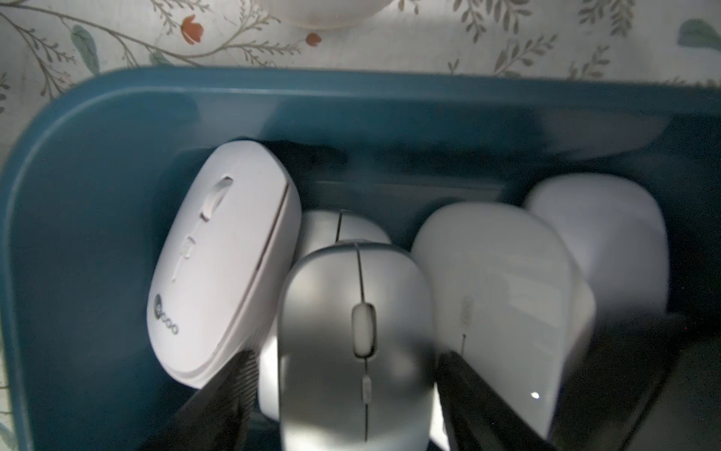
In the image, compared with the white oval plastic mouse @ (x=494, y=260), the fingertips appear lower.
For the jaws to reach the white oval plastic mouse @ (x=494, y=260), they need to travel 49 millimetres right, 38 millimetres up and 10 millimetres forward.
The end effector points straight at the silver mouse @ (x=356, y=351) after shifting 2 millimetres right and 15 millimetres up.
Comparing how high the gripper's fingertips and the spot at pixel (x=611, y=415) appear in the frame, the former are higher.
